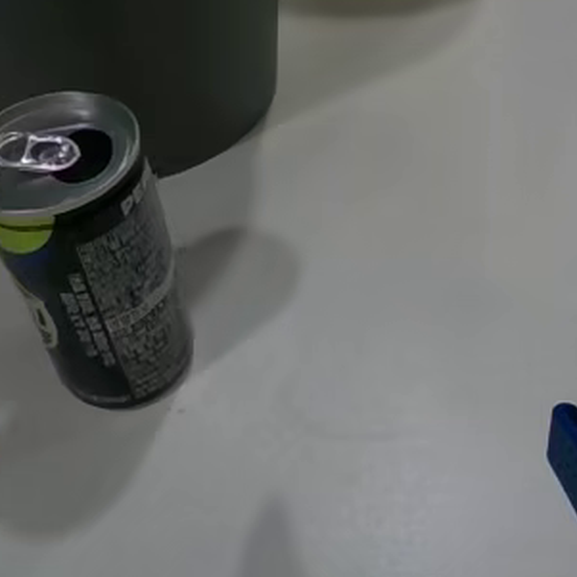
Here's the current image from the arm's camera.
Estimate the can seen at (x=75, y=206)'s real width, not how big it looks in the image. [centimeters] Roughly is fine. 5
